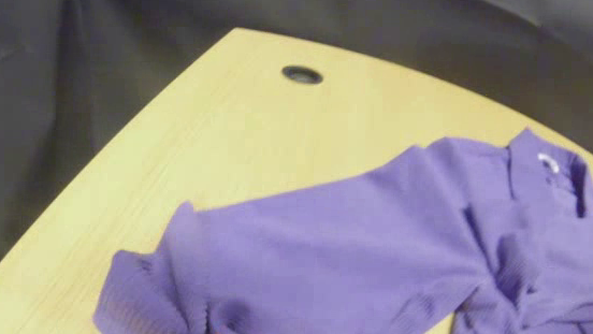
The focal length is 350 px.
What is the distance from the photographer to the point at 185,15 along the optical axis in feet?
2.148

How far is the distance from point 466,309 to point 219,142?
0.944 ft

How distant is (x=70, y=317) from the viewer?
0.540ft

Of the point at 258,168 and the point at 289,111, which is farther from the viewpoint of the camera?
the point at 289,111

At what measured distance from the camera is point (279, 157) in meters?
0.333

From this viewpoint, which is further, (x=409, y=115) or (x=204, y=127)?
(x=409, y=115)

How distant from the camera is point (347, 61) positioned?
56.1 centimetres

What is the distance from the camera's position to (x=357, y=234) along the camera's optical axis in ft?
0.825

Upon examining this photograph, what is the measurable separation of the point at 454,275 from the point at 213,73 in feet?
1.325

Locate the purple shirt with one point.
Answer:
(537,287)

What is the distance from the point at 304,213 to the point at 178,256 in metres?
0.105

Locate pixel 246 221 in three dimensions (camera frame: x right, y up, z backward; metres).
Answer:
(-0.035, -0.044, -0.235)

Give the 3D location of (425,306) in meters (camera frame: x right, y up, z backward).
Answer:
(0.100, -0.107, -0.215)

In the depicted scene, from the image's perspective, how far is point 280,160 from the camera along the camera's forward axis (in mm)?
331

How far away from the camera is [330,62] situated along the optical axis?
0.545 metres

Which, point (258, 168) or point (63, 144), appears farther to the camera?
point (63, 144)

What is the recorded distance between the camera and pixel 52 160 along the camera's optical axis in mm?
731

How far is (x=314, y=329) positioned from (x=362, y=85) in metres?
0.404
